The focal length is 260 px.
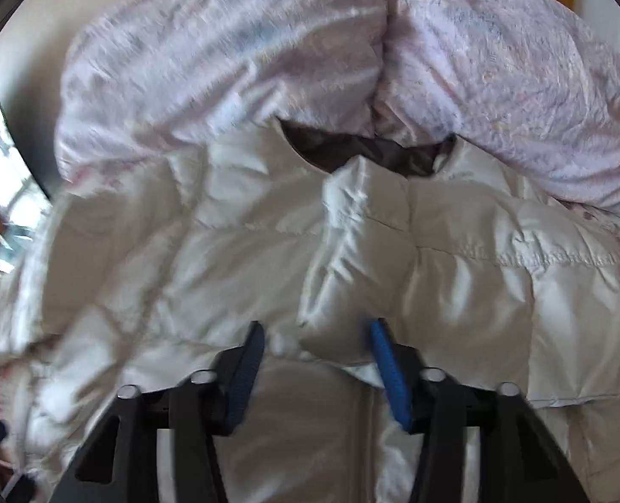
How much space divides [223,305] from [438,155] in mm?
243

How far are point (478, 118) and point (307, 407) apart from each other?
0.325m

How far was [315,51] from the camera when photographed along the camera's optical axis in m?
0.221

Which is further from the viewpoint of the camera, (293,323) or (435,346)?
(293,323)

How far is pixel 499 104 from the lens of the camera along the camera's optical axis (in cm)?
21.0

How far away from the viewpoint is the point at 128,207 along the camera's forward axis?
0.216 metres

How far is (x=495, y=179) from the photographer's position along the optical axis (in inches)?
8.16

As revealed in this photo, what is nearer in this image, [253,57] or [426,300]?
[426,300]

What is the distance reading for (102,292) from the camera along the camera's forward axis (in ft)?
0.534

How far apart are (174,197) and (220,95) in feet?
0.445

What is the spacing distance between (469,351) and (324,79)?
11.00 inches

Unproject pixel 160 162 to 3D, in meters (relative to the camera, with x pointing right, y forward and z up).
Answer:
(-0.174, 0.259, 0.105)

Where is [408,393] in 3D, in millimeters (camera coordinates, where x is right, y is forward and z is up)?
(30, 69, -44)

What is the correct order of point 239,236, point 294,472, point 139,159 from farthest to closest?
point 139,159, point 239,236, point 294,472

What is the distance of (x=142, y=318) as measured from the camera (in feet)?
0.489

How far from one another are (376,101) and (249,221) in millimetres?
209

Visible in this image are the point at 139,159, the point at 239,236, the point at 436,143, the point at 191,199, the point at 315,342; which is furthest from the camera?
the point at 139,159

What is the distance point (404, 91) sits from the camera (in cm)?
24.8

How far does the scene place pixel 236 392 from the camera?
0.073m

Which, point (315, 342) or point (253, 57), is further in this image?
point (253, 57)

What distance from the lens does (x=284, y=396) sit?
114 millimetres

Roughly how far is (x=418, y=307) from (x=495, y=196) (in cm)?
15.3

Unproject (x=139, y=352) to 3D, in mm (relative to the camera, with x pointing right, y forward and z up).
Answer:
(-109, 133, -63)
